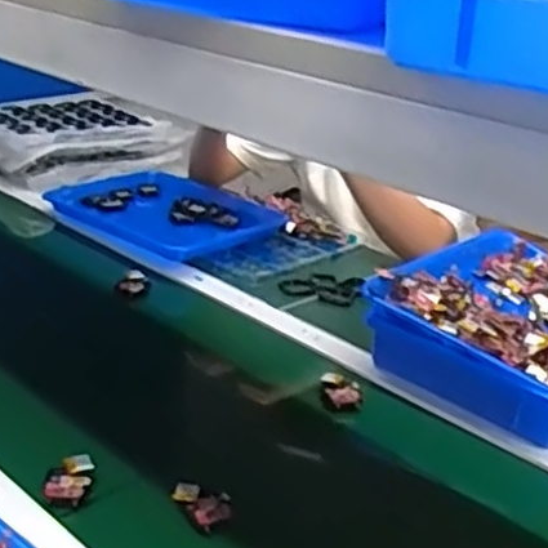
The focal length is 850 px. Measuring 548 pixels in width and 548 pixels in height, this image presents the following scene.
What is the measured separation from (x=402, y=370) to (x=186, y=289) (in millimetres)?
322

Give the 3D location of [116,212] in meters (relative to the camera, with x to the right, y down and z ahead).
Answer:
(-0.238, -0.094, 1.276)

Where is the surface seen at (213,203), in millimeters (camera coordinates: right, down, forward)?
(-91, -105, 1260)

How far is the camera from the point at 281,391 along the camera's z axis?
130.2 cm

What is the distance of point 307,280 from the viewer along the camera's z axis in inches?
44.19

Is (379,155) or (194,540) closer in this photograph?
(379,155)

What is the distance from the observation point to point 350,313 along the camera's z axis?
1.099 m

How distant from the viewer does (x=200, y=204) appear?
1249 mm

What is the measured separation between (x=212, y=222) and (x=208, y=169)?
12.2 cm

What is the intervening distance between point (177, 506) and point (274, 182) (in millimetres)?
964

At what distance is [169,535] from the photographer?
2.220ft

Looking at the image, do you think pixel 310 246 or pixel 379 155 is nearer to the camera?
pixel 379 155

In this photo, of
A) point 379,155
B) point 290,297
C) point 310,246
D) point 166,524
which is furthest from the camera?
point 310,246

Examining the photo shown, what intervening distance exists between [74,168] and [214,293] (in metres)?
0.416

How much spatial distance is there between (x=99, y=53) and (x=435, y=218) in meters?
0.742

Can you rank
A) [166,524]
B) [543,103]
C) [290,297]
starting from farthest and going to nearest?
[290,297] > [166,524] > [543,103]

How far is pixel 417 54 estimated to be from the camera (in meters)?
0.326

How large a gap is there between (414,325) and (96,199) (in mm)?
612

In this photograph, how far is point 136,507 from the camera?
684 mm

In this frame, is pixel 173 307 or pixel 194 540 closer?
pixel 194 540

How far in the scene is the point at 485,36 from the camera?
12.13 inches

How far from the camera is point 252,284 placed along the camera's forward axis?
1103mm

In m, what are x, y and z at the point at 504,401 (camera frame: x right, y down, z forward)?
(0.222, 0.123, 0.836)
